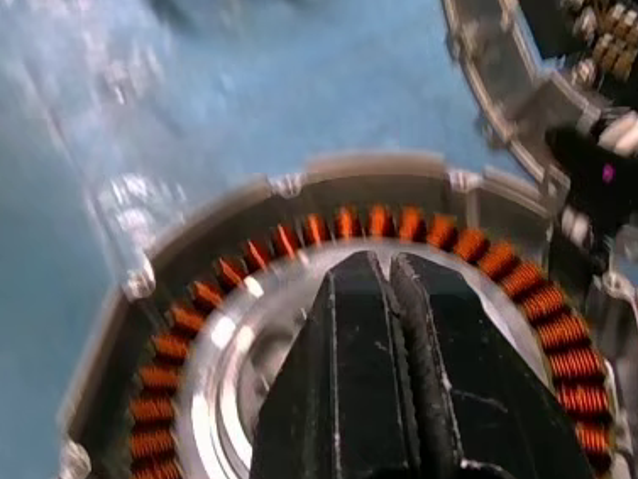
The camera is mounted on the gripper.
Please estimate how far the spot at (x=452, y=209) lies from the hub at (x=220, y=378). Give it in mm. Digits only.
54
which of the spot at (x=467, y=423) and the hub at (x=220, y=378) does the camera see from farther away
hub at (x=220, y=378)
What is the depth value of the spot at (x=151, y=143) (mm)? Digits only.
208
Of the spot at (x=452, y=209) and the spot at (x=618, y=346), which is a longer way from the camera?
spot at (x=452, y=209)
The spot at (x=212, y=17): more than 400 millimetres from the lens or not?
nope
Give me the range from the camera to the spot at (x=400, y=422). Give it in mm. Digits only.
64
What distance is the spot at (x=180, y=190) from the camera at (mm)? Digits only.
190
